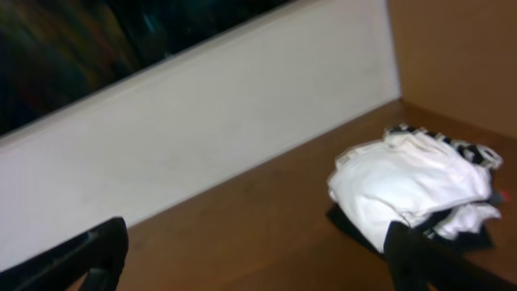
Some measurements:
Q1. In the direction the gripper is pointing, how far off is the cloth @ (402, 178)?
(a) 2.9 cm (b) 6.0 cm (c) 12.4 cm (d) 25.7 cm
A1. d

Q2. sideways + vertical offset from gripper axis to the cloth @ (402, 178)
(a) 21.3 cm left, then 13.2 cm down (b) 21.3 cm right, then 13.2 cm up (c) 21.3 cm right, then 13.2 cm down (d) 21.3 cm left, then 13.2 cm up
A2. c

